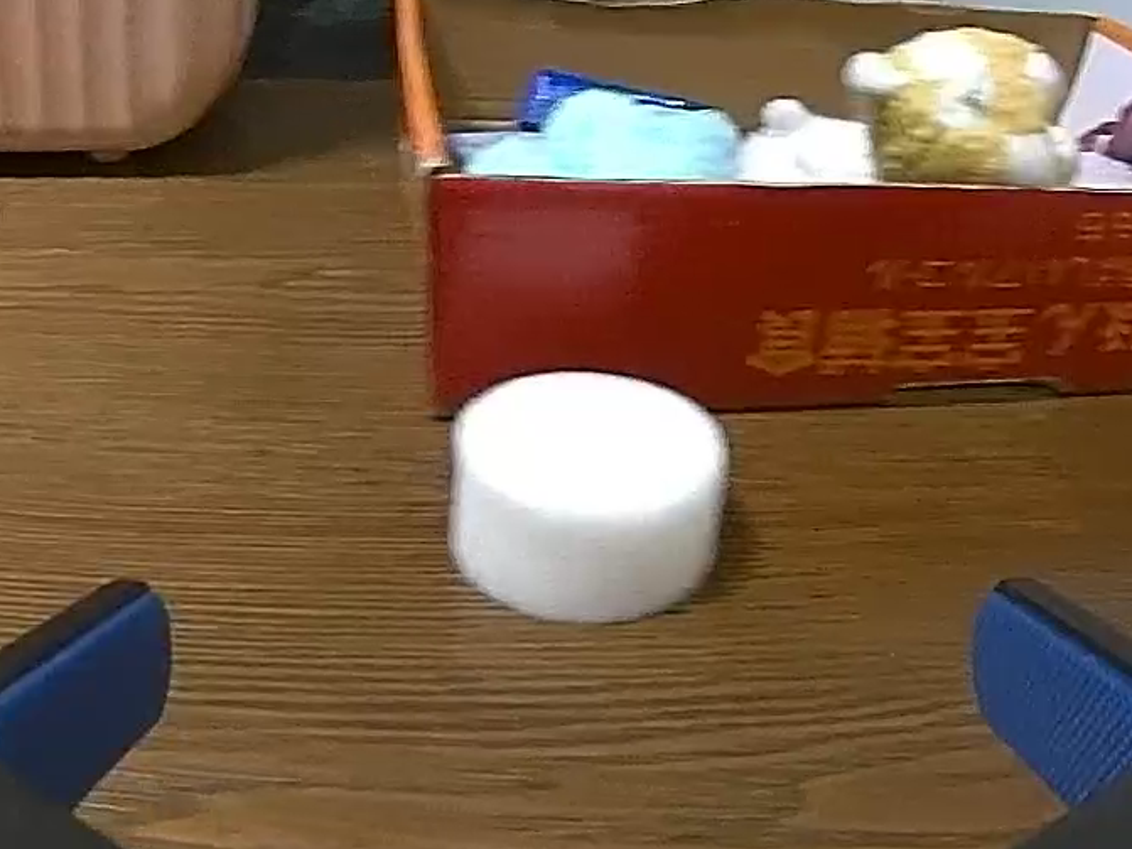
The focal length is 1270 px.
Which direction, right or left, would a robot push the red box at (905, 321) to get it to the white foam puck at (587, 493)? left
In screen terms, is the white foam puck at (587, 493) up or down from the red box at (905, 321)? down
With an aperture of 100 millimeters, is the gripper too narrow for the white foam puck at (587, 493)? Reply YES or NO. NO
